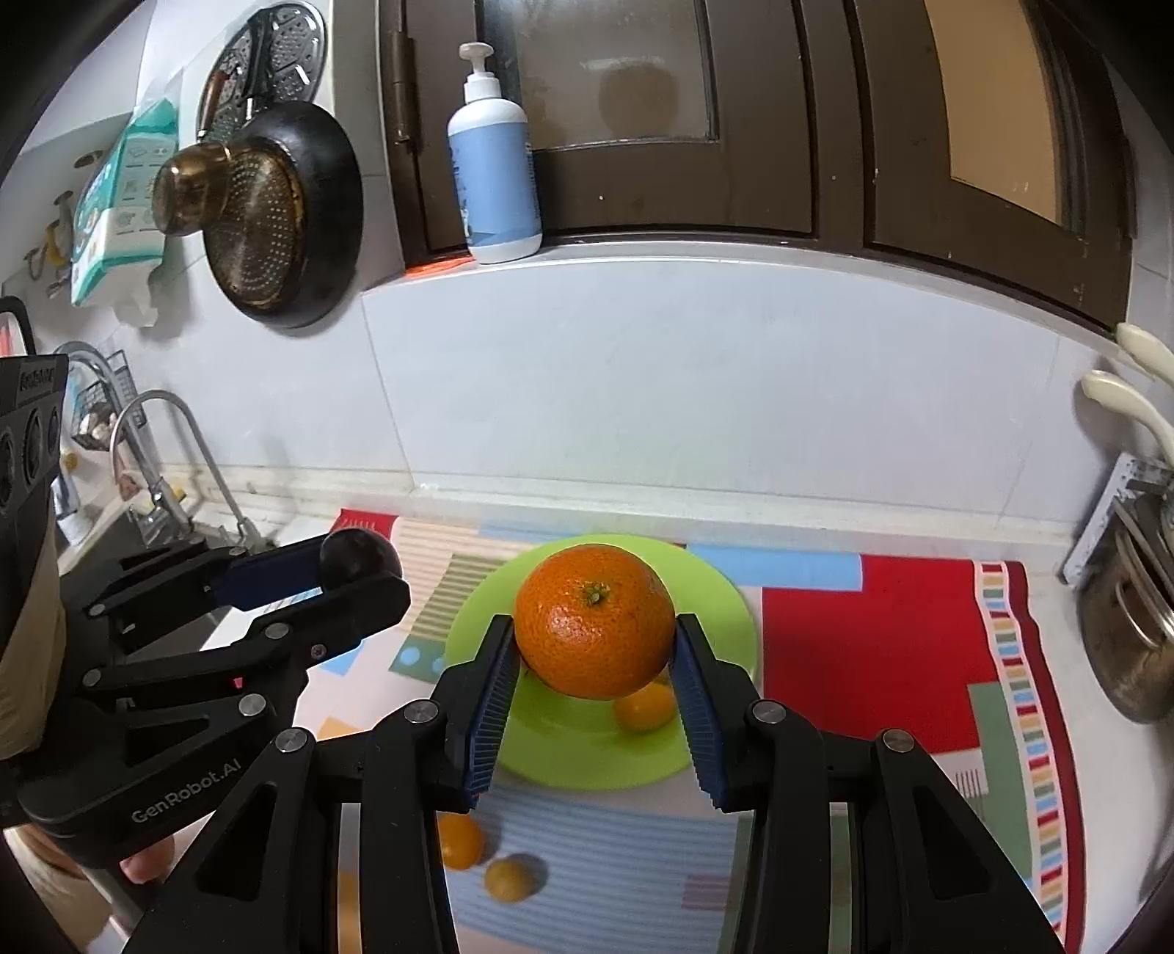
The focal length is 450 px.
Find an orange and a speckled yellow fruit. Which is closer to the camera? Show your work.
Orange: pixel (593, 610), depth ≈ 10.2 cm
Speckled yellow fruit: pixel (650, 707), depth ≈ 24.7 cm
Compare the depths: 10.2 < 24.7
Closer: orange
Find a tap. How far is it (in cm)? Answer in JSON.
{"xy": [250, 538], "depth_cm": 42.4}
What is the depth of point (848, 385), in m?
0.279
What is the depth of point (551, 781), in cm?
22.3
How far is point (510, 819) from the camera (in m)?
0.218
